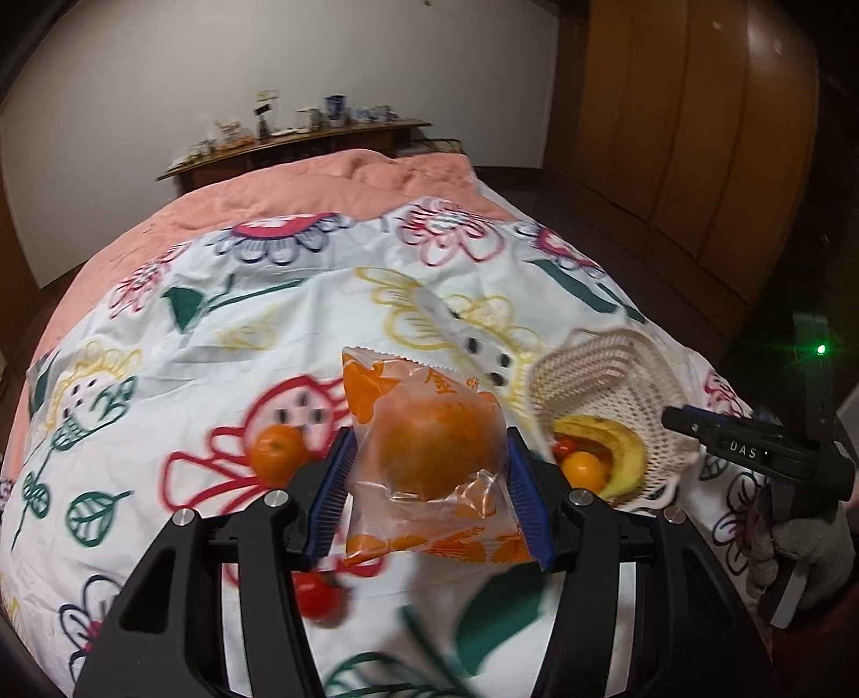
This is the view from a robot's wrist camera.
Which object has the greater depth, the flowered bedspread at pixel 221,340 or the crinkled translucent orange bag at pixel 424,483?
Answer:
the flowered bedspread
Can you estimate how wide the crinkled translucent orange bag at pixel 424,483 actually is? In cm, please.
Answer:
4.9 cm
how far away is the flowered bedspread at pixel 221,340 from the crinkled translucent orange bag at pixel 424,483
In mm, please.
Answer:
247 mm
